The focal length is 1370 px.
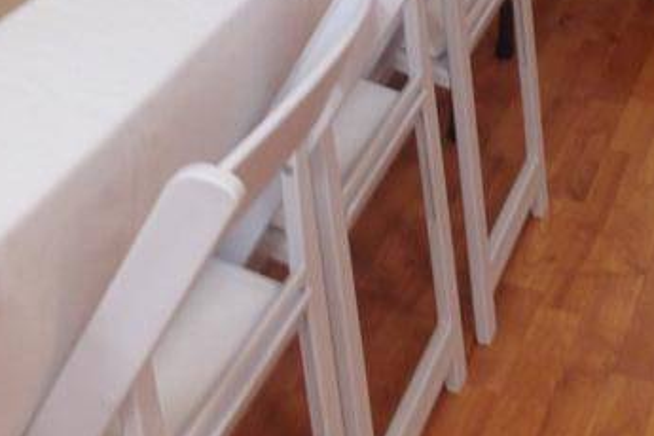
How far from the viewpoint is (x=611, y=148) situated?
247 centimetres

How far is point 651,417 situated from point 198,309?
0.80 metres

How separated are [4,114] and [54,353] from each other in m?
0.20

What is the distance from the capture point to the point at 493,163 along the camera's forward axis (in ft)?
7.86

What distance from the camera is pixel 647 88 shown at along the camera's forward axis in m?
2.67

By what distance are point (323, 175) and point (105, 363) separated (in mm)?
453

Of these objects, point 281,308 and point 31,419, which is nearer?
point 31,419

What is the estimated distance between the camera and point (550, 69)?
2714 mm

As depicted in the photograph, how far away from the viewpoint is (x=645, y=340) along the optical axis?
6.61 feet

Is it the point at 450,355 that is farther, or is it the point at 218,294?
the point at 450,355

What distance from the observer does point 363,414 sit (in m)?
1.57

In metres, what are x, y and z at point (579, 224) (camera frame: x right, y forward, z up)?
(0.42, 2.26, -0.01)

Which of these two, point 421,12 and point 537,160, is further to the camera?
point 537,160

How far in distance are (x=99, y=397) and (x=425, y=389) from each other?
81 cm

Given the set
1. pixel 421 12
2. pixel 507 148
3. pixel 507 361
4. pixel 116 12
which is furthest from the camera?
pixel 507 148

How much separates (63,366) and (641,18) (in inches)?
81.7

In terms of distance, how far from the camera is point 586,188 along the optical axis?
2.36 meters

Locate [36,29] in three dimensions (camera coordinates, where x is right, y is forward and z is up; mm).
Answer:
(-266, 1263, 173)

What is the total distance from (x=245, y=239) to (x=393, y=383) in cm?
51

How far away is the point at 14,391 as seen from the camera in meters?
1.05

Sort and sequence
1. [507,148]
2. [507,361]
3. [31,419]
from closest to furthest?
[31,419] < [507,361] < [507,148]

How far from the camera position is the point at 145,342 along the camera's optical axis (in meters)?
1.02

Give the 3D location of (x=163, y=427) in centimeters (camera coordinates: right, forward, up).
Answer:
(-14, 115, -18)
